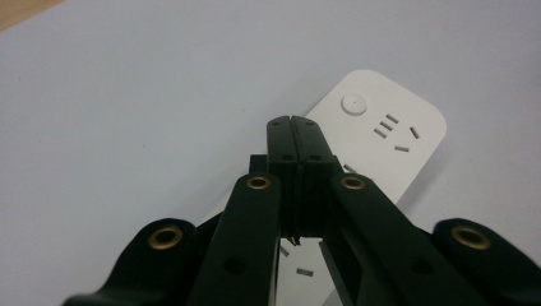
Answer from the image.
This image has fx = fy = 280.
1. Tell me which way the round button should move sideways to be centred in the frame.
Left.
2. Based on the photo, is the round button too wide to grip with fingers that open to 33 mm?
No.
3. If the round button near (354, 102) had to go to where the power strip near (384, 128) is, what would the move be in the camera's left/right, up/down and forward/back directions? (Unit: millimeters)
16 mm right, 16 mm down, 6 mm back.
